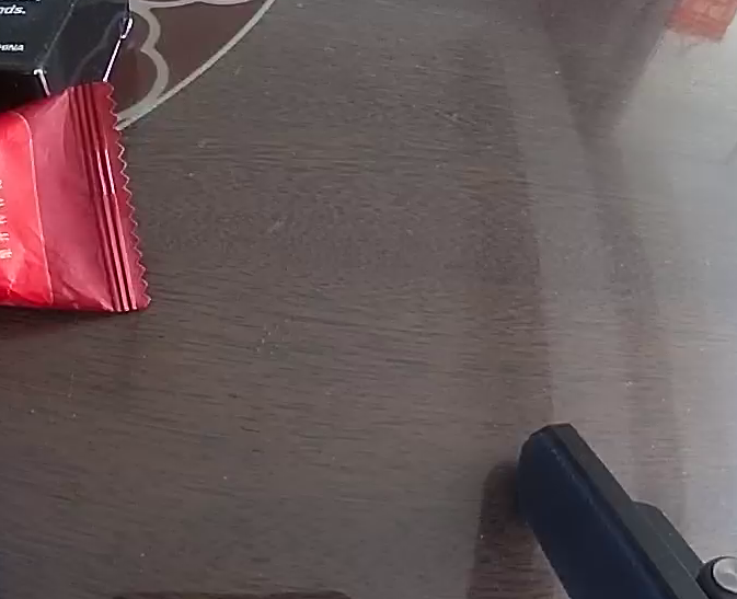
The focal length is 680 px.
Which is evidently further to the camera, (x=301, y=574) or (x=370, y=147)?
(x=370, y=147)

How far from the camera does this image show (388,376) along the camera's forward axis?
13.0 cm

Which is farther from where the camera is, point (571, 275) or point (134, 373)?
point (571, 275)

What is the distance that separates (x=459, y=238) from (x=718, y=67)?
0.140 meters

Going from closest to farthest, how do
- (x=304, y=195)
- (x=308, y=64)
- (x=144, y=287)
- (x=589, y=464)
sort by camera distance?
(x=589, y=464), (x=144, y=287), (x=304, y=195), (x=308, y=64)

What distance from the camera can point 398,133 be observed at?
0.163m

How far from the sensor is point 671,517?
0.125 m

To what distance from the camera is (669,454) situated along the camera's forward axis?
0.132 m

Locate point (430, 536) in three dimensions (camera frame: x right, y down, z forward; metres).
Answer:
(0.012, 0.042, 0.116)

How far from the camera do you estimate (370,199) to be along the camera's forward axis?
0.151 meters

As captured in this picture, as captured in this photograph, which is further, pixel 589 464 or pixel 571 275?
pixel 571 275

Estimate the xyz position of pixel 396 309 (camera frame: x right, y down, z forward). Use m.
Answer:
(0.006, 0.002, 0.138)

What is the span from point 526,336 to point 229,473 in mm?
66

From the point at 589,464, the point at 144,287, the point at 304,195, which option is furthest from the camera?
the point at 304,195

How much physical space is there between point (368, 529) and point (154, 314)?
5.8 centimetres

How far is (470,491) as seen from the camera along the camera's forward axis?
121 mm

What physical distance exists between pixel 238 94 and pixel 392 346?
7.6 cm

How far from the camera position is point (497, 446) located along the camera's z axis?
127 mm

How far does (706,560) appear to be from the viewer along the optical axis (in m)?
0.121

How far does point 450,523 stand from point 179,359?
0.194 ft

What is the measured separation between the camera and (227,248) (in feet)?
0.452

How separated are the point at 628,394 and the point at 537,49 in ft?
0.357

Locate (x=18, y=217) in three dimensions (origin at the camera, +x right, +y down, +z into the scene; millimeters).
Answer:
(-63, -14, 110)
